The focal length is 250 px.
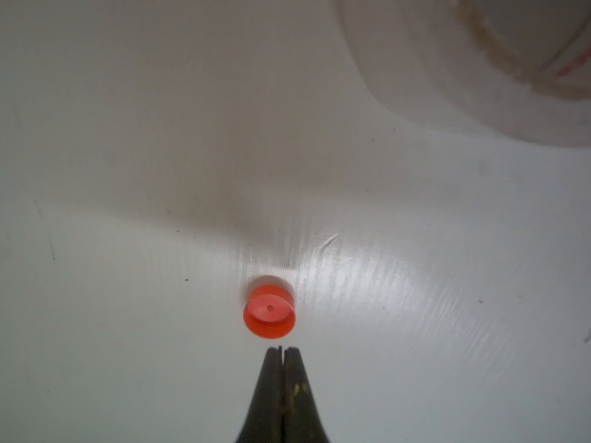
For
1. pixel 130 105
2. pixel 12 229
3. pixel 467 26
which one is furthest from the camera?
pixel 12 229

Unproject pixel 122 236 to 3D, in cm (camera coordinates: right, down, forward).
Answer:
(-8.4, 0.7, 11.6)

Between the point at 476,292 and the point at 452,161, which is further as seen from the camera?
the point at 476,292

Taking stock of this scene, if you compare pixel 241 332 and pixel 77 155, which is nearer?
pixel 77 155

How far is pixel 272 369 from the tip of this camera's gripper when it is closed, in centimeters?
1.6

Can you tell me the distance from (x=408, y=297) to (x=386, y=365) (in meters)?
0.045

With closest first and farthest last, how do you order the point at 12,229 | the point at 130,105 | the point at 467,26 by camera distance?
the point at 467,26
the point at 130,105
the point at 12,229

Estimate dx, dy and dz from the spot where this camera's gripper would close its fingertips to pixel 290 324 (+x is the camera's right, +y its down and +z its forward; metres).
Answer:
(0.002, -0.001, 0.032)

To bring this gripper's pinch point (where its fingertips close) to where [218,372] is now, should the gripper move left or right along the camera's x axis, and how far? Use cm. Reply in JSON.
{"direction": "left", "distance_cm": 4.3}

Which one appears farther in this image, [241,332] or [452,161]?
[241,332]

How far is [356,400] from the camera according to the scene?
0.155m

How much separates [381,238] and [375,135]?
4.3 cm

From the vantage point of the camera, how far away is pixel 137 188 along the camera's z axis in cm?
10.7

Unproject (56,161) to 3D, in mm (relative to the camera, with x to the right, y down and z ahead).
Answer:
(-105, -25, 103)

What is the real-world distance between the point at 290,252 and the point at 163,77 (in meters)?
0.085

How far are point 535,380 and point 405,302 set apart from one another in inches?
3.67

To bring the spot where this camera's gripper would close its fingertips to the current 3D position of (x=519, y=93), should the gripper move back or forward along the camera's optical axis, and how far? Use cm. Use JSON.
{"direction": "back", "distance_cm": 4.3}

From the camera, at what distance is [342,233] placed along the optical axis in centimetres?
11.4

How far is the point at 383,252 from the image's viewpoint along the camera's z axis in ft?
0.386

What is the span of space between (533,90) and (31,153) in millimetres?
170

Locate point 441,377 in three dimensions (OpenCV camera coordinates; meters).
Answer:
(0.083, 0.084, 0.146)

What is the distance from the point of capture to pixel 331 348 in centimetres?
14.0

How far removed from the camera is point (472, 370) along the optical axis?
0.144m

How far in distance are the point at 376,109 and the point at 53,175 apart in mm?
141

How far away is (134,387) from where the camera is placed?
0.155 m

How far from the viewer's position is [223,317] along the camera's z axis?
133 mm

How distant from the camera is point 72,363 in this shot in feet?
0.488
